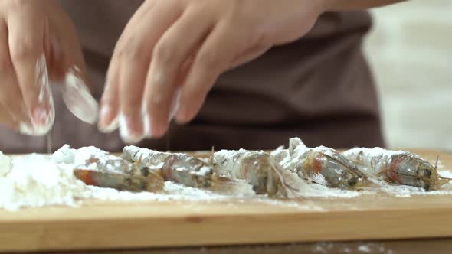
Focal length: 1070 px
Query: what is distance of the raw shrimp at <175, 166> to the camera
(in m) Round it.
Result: The raw shrimp at <175, 166> sits about 0.70 meters away.
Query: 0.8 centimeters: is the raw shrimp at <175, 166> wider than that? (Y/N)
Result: Y
